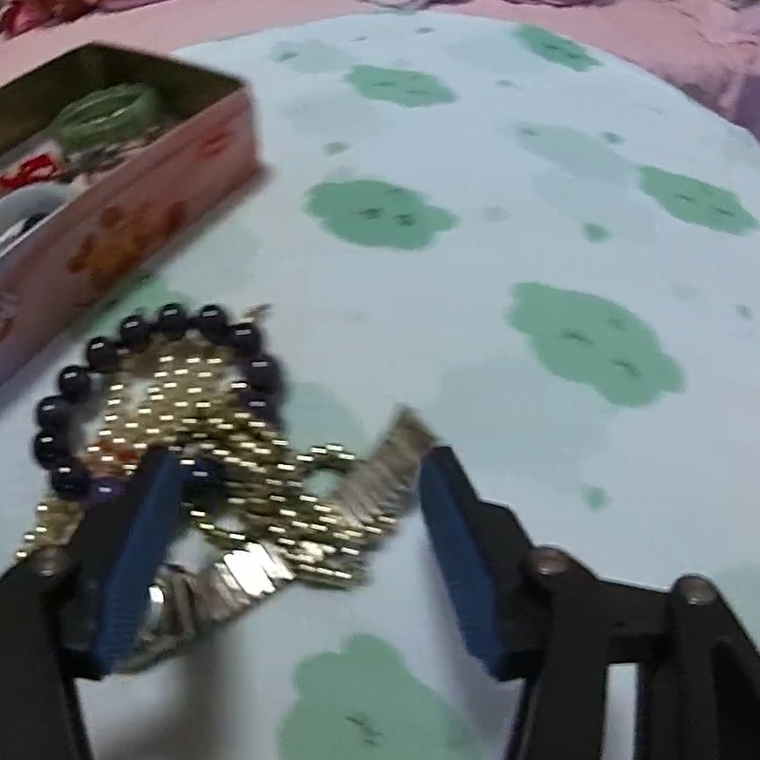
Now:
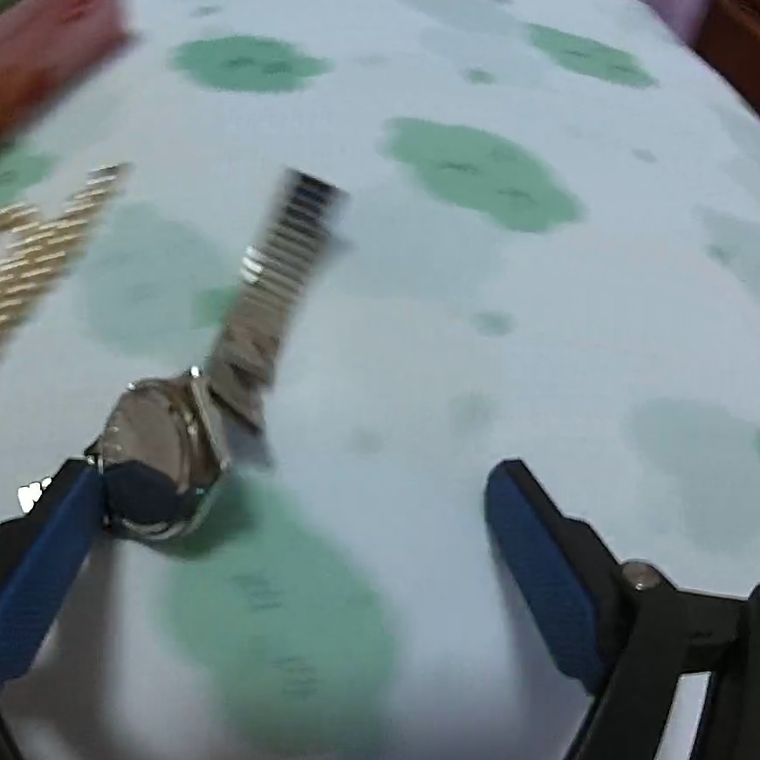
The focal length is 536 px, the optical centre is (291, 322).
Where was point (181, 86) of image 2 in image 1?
[316, 234]
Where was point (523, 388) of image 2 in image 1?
[613, 558]
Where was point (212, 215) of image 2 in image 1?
[347, 380]
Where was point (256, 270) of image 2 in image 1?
[387, 440]
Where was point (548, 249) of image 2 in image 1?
[649, 420]
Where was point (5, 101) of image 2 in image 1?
[143, 233]
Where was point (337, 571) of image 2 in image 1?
[434, 714]
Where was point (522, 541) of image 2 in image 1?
on the gripper
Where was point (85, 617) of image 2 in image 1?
[206, 734]
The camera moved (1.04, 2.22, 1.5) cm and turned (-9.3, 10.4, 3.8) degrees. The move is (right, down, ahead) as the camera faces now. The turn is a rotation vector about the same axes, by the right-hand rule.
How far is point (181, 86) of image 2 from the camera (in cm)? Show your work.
Same point in image 1: (316, 234)
Lens distortion: too large to triangulate
Depth ≈ 19.2 cm
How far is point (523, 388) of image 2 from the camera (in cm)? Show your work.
Same point in image 1: (613, 558)
Lens distortion: too large to triangulate
Depth ≈ 12.6 cm
